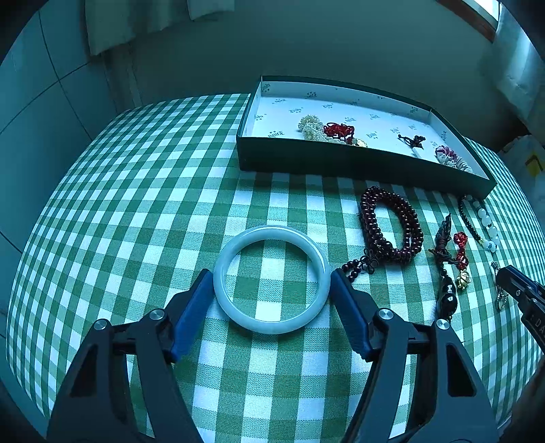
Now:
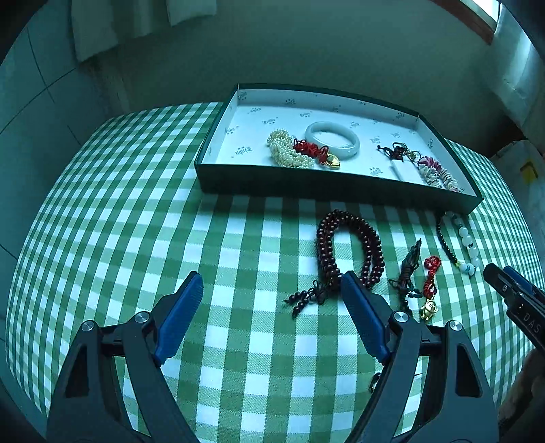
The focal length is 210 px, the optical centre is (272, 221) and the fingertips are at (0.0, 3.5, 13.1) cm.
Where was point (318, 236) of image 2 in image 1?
[362, 208]
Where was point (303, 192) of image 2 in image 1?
[340, 170]
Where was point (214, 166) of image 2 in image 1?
[256, 139]
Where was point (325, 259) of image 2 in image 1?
[373, 228]
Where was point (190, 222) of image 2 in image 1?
[229, 197]
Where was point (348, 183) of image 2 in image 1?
[381, 162]
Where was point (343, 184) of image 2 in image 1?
[377, 164]
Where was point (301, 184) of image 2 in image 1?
[339, 163]
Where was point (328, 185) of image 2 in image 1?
[364, 164]
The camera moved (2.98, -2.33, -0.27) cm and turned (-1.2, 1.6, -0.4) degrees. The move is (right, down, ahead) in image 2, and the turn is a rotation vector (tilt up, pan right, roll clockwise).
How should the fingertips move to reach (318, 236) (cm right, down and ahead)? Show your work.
Same point in image 1: (362, 208)
Lens distortion: too large to triangulate
Estimated depth ≈ 15.1 cm
Right of the camera = (x − centre x) × depth ÷ focal length = (318 − 272) × 15.1 ÷ 210 = 3.3 cm
Down from the camera = (y − centre y) × depth ÷ focal length = (236 − 221) × 15.1 ÷ 210 = 1.1 cm
From the fingertips = (right, down, depth) − fingertips = (3.3, 1.1, 15.1) − (0.0, 3.5, 13.1) = (3.3, -2.4, 2.0) cm
If I closed now, would that point be between the fingertips? no
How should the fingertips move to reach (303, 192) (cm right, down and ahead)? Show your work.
Same point in image 1: (340, 170)
Lens distortion: too large to triangulate
Estimated depth ≈ 17.5 cm
Right of the camera = (x − centre x) × depth ÷ focal length = (303 − 272) × 17.5 ÷ 210 = 2.6 cm
Down from the camera = (y − centre y) × depth ÷ focal length = (192 − 221) × 17.5 ÷ 210 = -2.4 cm
From the fingertips = (right, down, depth) − fingertips = (2.6, -2.4, 17.5) − (0.0, 3.5, 13.1) = (2.6, -5.9, 4.4) cm
If I closed now, would that point be between the fingertips? no
